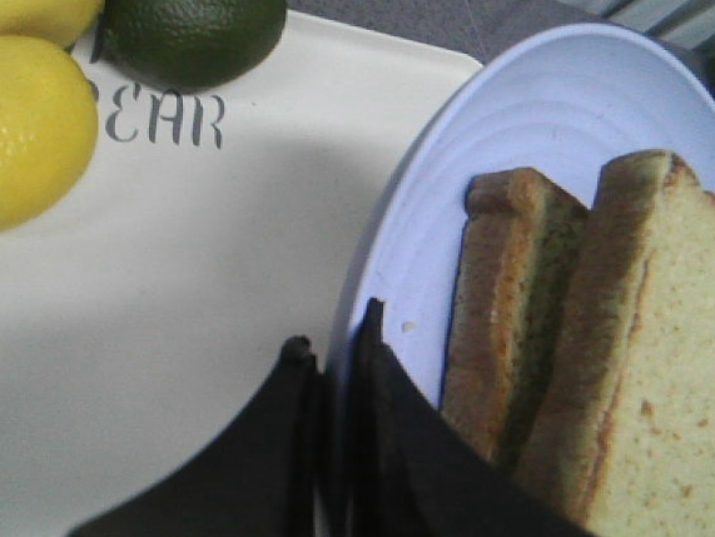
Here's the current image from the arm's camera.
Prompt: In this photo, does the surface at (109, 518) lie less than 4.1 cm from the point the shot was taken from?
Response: no

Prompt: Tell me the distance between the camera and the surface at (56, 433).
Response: approx. 22.1 cm

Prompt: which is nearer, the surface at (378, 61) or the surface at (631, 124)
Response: the surface at (631, 124)

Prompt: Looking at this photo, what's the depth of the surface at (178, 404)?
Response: approx. 25.2 cm

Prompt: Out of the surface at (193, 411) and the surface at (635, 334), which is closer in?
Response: the surface at (635, 334)

